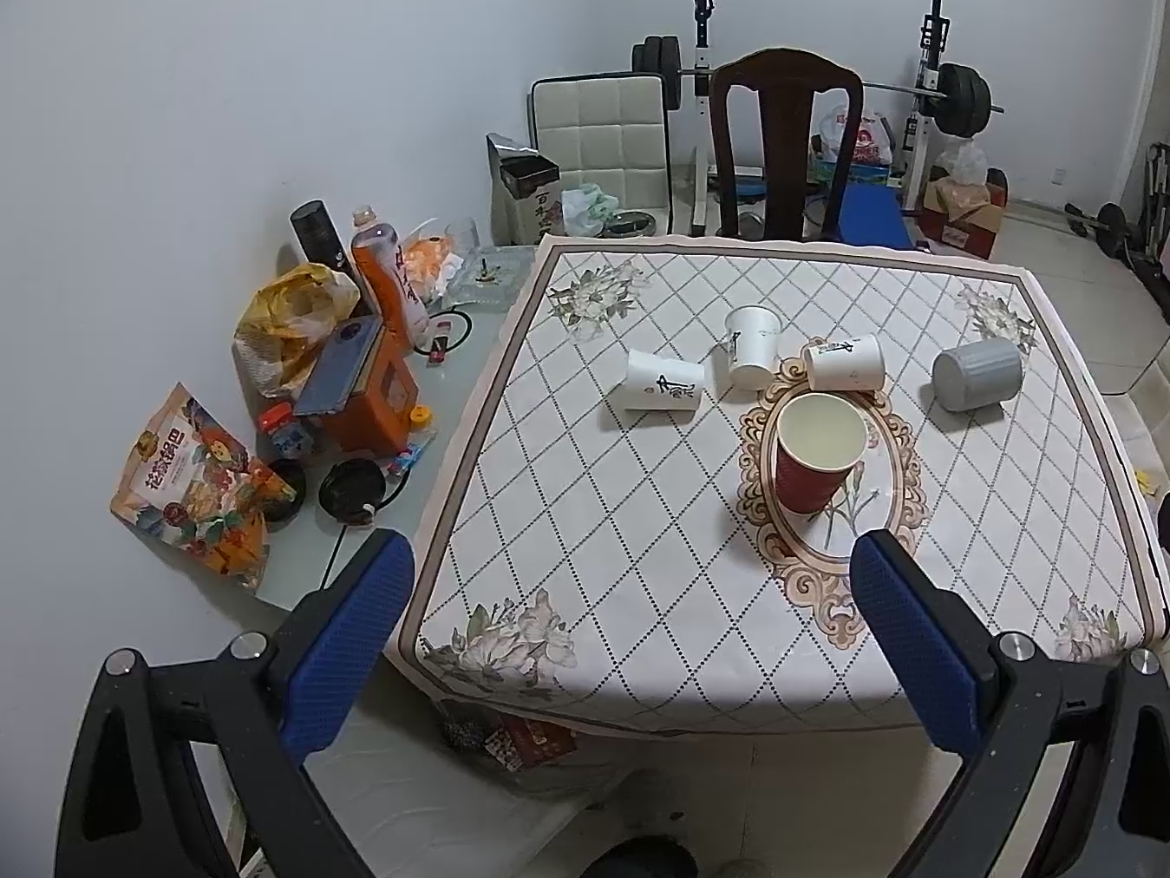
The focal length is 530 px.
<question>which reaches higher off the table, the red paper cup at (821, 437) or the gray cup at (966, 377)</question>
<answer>It's the red paper cup.</answer>
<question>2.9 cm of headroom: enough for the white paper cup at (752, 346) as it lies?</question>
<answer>no</answer>
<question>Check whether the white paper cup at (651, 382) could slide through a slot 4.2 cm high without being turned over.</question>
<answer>no</answer>
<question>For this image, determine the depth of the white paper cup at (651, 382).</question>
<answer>I'd say 60.6 cm.</answer>
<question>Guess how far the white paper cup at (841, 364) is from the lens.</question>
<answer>Roughly 60.6 cm from the viewpoint.</answer>
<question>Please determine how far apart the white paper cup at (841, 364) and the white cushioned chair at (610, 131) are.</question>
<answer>My estimate is 118.4 cm.</answer>
